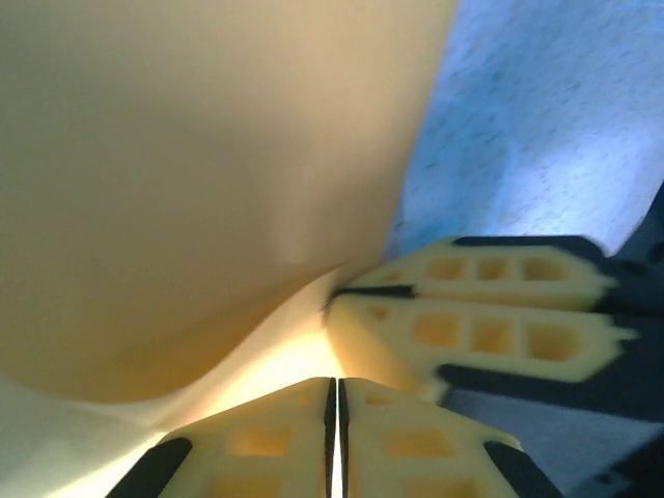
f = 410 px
Input: Tell me which of the spot at column 300, row 406 and the spot at column 629, row 72 sits nearer to the lens. Answer in JSON.
Output: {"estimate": "spot at column 300, row 406"}
Input: Which is closer: the spot at column 221, row 228, the spot at column 381, row 189? Answer in JSON.
Output: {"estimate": "spot at column 221, row 228"}
Input: Which one's nearer, the spot at column 186, row 157 or the spot at column 478, row 275? Answer in JSON.
Output: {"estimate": "spot at column 186, row 157"}
Input: How far from the camera would you say the sheet at pixel column 197, row 176 is? I need it in cm. Roughly is fine. Answer in JSON.
Output: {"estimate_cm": 7}
Input: Does the spot at column 104, row 247 fall at a range of less than 10 cm from the camera? Answer in JSON.
Output: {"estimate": true}
Input: How far is the spot at column 629, row 72 located from the sheet at pixel column 197, row 176? I need it in cm. Roughly is fine. Answer in JSON.
Output: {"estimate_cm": 24}
